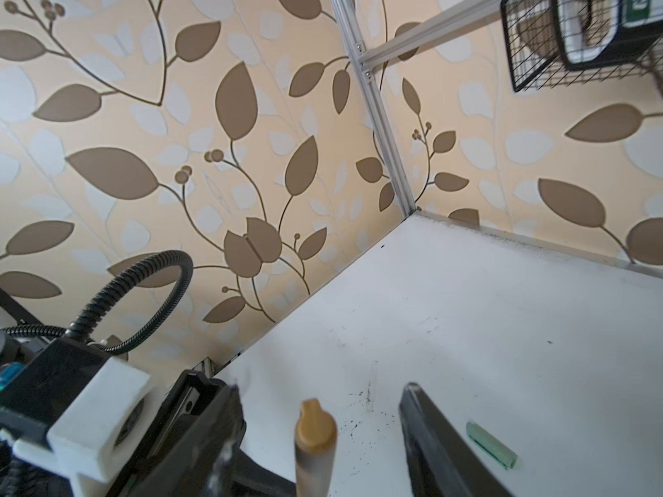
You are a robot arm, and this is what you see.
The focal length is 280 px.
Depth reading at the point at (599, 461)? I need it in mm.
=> 317
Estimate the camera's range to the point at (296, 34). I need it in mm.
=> 644
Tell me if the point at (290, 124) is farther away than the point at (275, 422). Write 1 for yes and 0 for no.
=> 1
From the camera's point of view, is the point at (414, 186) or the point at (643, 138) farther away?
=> point at (414, 186)
